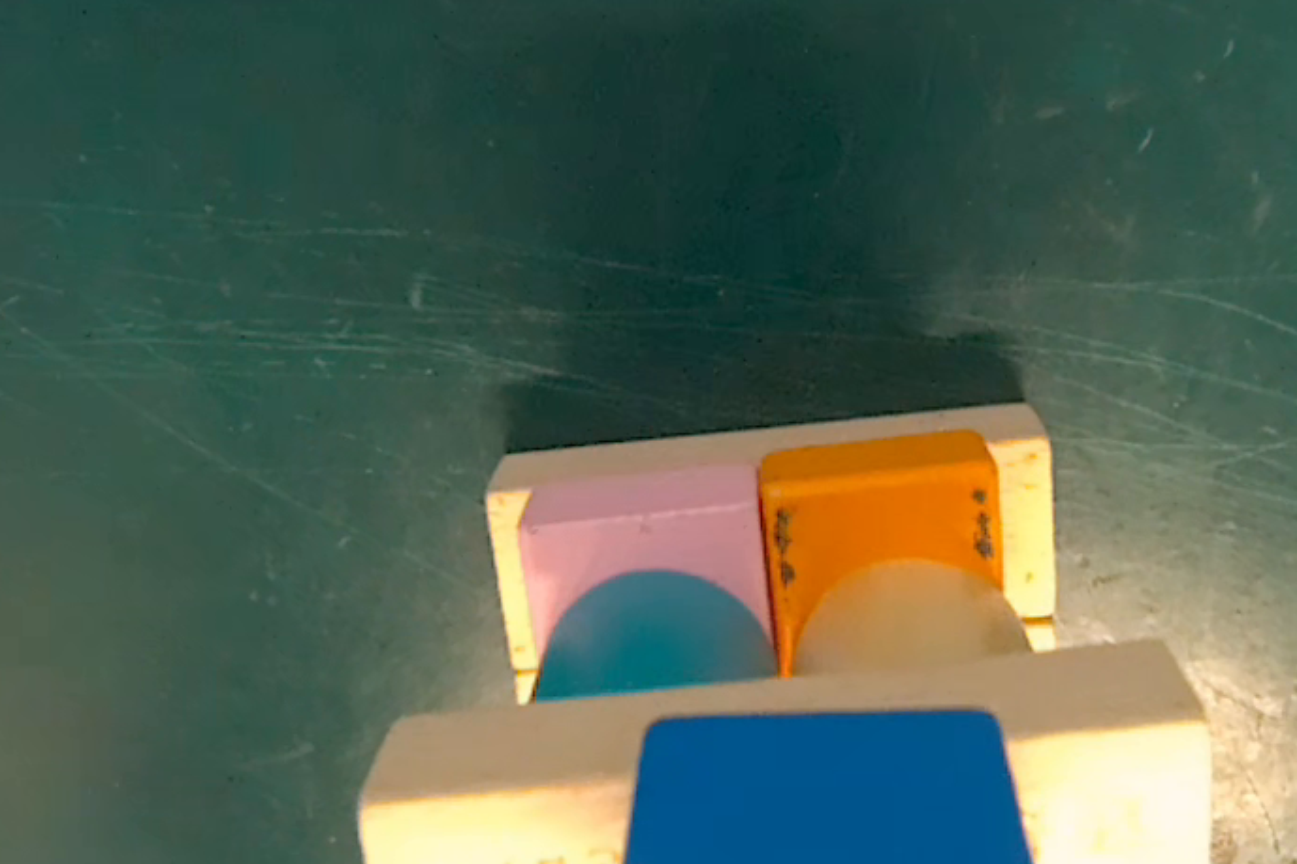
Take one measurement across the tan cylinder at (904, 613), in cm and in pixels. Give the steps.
Actual size ~ 2.4 cm
Opposite edges: (804, 622), (1007, 605)
Size in the image = sqrt((1007 - 804)**2 + (622 - 605)**2) = 204 px
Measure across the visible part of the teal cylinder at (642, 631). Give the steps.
Actual size ~ 2.5 cm
Opposite edges: (548, 642), (757, 619)
Size in the image = sqrt((757 - 548)**2 + (642 - 619)**2) = 210 px
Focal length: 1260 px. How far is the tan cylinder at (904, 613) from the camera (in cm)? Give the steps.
Depth = focal length * actual size / size in the image = 1260 * 2.4 / 204 = 14.8 cm
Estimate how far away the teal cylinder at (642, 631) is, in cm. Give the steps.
Depth = focal length * actual size / size in the image = 1260 * 2.5 / 210 = 15.0 cm
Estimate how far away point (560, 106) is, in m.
0.172
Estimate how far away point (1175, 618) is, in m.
0.194
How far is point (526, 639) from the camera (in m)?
0.175
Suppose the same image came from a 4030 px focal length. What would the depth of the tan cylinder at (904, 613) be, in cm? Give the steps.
Depth = focal length * actual size / size in the image = 4030 * 2.4 / 204 = 47.4 cm
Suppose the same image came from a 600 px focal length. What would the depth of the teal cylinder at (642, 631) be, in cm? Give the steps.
Depth = focal length * actual size / size in the image = 600 * 2.5 / 210 = 7.1 cm
